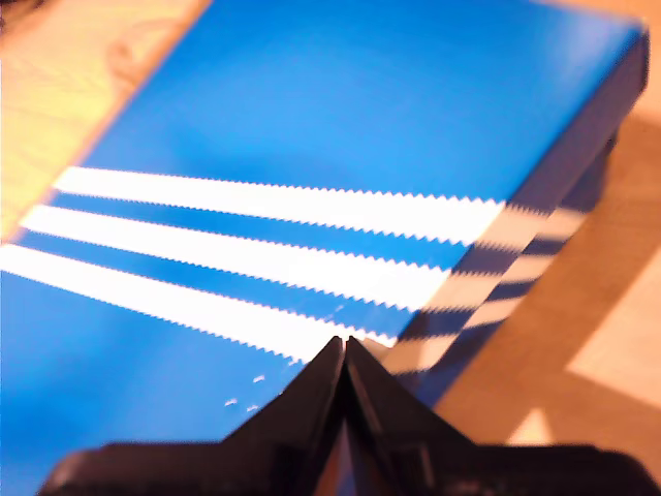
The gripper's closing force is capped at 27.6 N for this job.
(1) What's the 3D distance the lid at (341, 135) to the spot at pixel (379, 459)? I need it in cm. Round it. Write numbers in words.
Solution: Thirteen centimetres.
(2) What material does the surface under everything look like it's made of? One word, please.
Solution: Wood
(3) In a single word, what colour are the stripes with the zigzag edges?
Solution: White
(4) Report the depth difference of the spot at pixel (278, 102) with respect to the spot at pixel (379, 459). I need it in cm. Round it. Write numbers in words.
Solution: Twelve centimetres.
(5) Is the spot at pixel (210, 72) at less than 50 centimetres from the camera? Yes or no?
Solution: Yes.
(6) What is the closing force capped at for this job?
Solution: 27.6 N
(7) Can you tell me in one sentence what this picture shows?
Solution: A blue box with three white jagged-edged stripes lies on a light wooden surface, with dark gripper fingers in front of it.
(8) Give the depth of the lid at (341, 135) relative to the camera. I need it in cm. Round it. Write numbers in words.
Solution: Eighteen centimetres.
